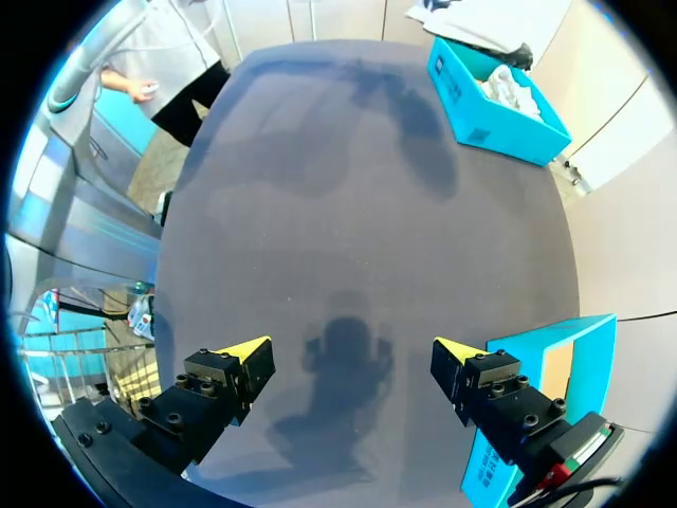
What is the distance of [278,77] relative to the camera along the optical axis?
45.7cm

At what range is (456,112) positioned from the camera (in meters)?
0.378

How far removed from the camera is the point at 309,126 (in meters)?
0.406

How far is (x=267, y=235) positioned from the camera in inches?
13.89

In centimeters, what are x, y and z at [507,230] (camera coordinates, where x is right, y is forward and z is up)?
(30.5, 36.2, 6.0)

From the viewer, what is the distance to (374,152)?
39.0cm

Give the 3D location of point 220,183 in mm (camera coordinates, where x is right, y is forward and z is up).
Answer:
(-269, 375, 156)

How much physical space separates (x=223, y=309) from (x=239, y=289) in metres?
0.047

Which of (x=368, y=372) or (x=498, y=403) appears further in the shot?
(x=368, y=372)

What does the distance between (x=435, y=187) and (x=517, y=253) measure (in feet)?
0.697

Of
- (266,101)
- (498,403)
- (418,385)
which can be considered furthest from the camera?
(266,101)

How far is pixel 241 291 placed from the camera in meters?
0.332

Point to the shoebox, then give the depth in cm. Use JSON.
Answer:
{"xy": [498, 111], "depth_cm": 28.4}

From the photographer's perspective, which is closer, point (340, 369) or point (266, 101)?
point (340, 369)

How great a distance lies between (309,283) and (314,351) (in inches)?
4.20

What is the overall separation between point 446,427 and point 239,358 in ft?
1.283

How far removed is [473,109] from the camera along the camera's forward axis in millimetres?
312

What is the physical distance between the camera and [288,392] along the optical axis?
0.982 feet

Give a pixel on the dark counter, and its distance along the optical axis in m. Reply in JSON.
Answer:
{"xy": [349, 211], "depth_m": 0.363}
